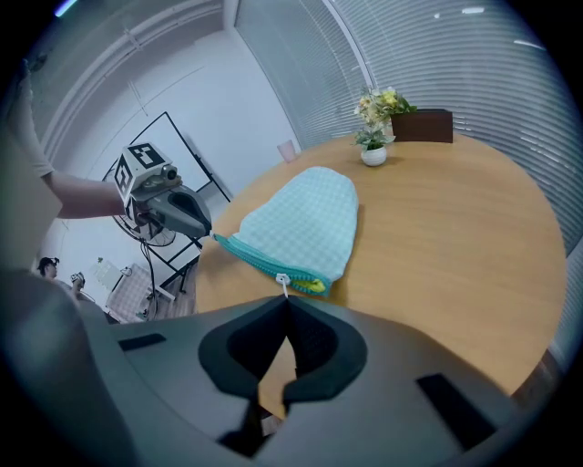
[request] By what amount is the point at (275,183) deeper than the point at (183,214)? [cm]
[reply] 31 cm.
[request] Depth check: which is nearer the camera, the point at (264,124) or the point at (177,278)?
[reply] The point at (264,124).
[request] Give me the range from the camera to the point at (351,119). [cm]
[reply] 75 cm.
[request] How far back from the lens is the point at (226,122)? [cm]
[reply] 137 cm.
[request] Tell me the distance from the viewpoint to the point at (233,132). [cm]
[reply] 146 cm.
